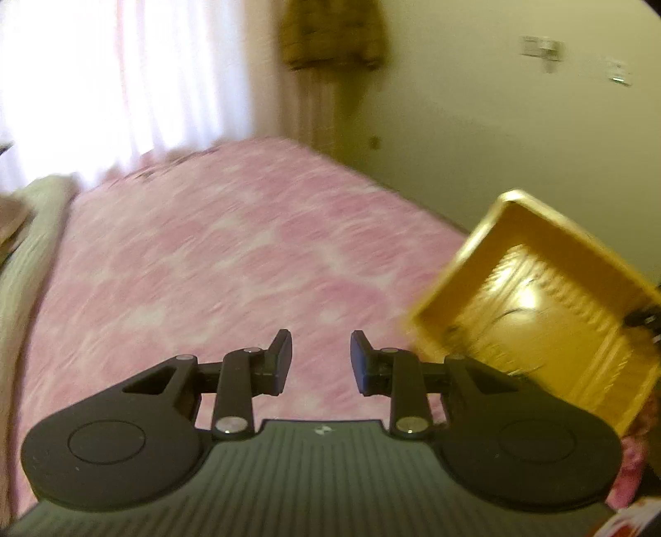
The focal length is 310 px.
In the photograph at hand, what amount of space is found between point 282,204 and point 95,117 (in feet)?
4.387

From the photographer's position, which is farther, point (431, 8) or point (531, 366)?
point (431, 8)

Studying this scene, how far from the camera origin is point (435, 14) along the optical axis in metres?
1.076

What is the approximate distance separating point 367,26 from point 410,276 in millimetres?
1652

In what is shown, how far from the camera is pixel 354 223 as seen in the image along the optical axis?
1.891 ft

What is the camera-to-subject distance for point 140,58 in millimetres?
1110

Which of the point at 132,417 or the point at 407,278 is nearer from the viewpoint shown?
the point at 132,417

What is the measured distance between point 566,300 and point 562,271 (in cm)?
3.6

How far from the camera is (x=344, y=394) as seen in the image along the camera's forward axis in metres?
0.295

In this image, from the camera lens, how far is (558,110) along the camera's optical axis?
820mm

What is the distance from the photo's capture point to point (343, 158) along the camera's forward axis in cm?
210.1

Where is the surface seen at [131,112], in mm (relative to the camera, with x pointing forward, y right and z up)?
(1238, -992, 768)

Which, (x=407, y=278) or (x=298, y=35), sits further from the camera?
(x=298, y=35)

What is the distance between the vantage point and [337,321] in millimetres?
382

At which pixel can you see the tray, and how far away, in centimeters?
[475,264], 30.9 centimeters

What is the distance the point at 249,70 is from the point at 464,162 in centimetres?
126.2

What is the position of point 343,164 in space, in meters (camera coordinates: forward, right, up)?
(2.127, 0.147, 0.688)

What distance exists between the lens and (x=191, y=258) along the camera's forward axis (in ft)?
1.710
